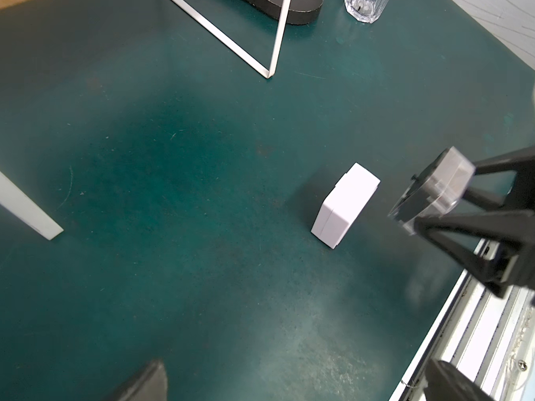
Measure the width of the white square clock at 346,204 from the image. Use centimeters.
Around 3.1 cm
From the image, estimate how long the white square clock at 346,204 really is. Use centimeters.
Around 7.9 cm
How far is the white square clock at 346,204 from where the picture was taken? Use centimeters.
Around 23.3 cm
